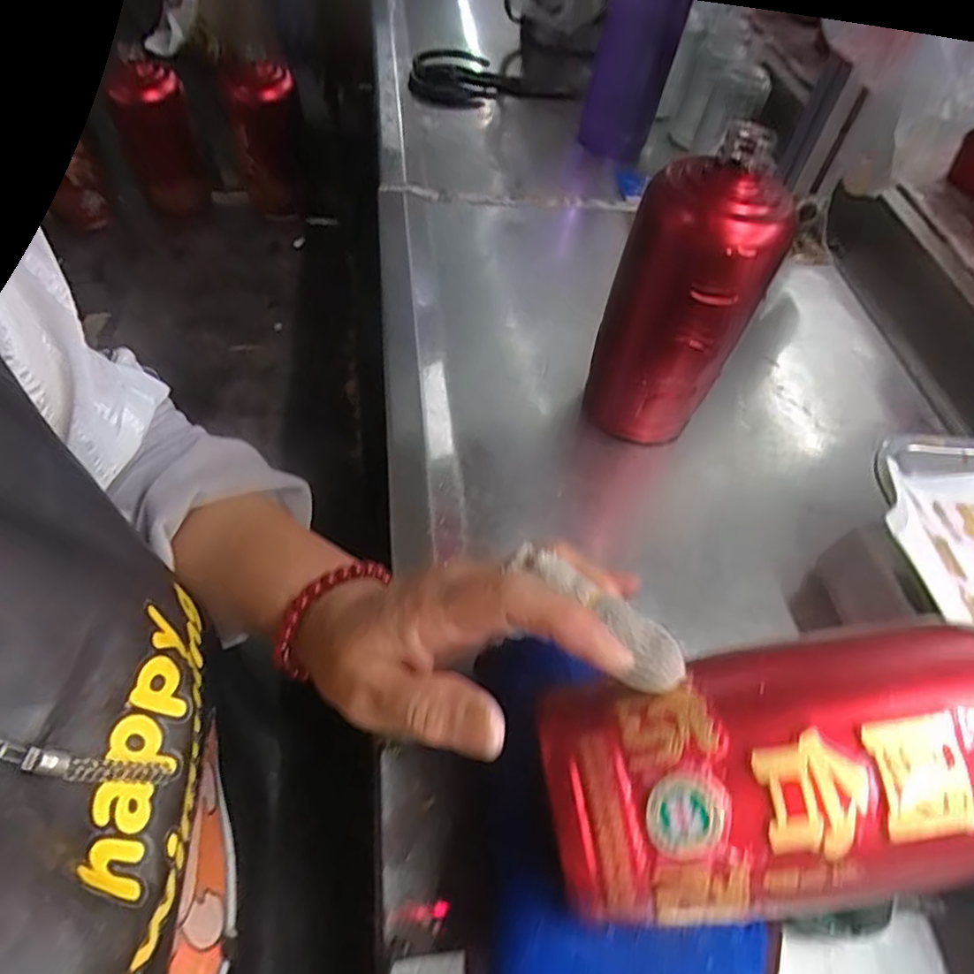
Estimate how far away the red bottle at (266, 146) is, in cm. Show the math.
Edge pixels: (253, 60), (287, 215)
Actual span ≈ 19.8 cm
Span in pixels = sqrt((287 - 253)^2 + (215 - 60)^2) = 159 px
Focal length ≈ 650 px
Distance = focal length * actual span / span in pixels = 650 * 19.8 / 159 = 80.9 cm
